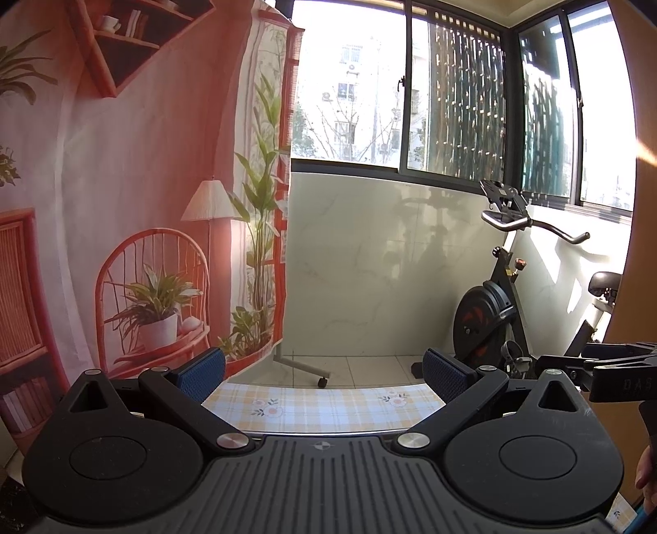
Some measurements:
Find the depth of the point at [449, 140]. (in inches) 64.7
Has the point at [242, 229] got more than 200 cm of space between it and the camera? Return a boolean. False
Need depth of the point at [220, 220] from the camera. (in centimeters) 94.0
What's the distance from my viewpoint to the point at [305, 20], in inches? 50.9
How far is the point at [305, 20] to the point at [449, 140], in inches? 44.6
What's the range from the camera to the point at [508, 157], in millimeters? 1578
